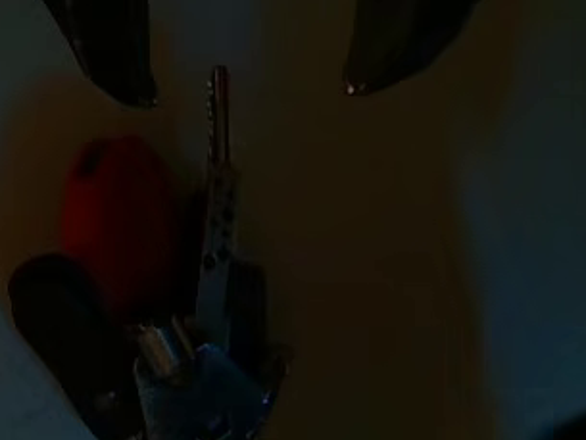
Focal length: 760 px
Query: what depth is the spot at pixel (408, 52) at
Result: Its depth is about 93 millimetres.
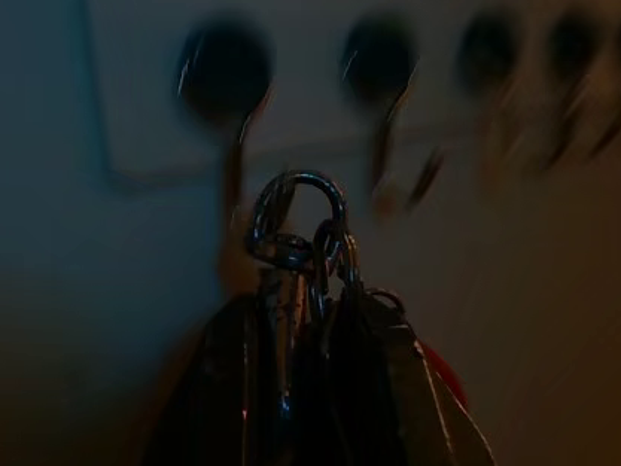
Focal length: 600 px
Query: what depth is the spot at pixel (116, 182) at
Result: Its depth is about 103 millimetres.
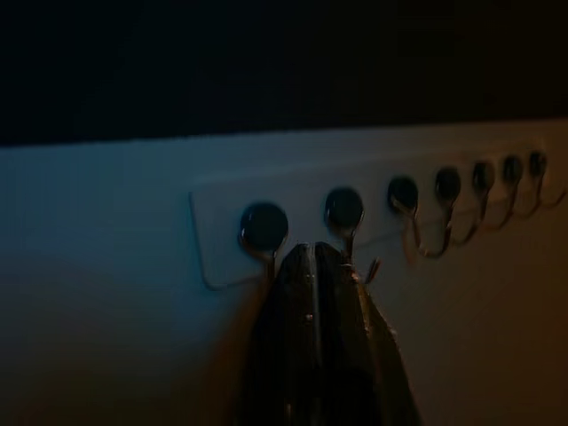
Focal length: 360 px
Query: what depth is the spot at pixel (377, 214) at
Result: Its depth is about 168 millimetres.
